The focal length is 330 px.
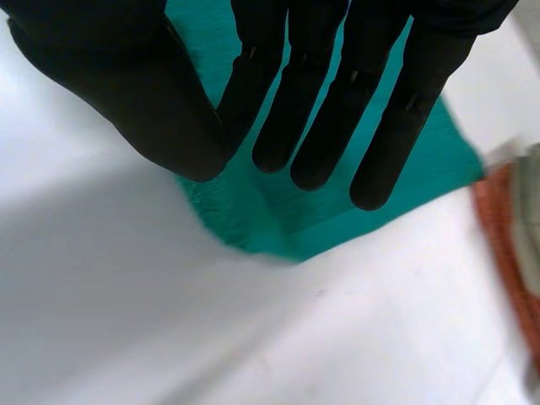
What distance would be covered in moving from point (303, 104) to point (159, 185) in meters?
0.096

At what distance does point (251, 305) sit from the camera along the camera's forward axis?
7.47 inches

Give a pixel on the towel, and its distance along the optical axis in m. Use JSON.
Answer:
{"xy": [270, 219], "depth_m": 0.212}

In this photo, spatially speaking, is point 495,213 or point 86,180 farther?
point 495,213

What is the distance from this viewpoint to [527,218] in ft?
0.867

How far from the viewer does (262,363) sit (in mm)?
184

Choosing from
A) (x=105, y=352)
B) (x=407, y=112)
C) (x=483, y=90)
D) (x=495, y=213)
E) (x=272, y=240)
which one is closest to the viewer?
(x=407, y=112)

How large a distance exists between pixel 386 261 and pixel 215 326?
13.7 cm

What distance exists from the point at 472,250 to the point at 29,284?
0.333 metres

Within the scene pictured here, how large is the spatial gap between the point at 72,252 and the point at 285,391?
135mm

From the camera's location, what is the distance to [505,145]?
1.298ft

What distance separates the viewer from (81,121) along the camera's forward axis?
0.579 ft

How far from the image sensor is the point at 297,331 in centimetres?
19.9

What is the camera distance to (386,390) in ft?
0.708

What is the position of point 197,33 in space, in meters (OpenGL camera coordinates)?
(-0.048, 0.115, -0.227)

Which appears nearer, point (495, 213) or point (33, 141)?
point (33, 141)

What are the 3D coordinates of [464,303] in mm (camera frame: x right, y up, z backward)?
(165, -87, -276)

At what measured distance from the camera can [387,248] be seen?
252 mm
